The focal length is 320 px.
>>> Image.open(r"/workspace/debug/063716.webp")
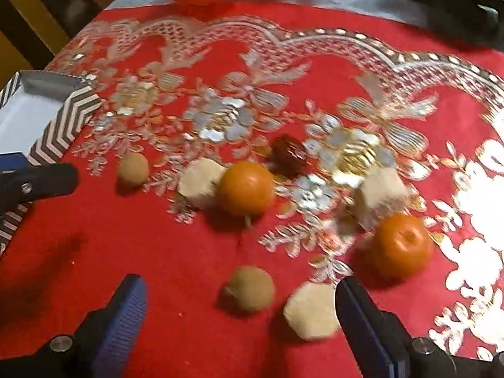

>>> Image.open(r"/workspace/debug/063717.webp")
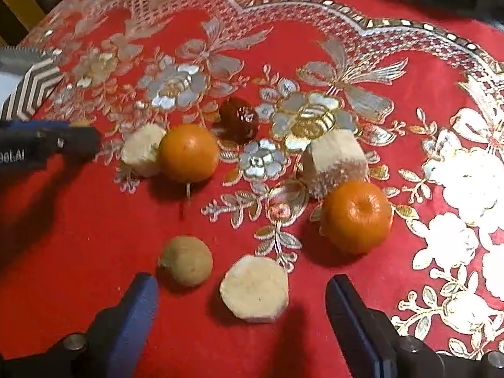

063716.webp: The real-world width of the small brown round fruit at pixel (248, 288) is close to 2.5 cm.
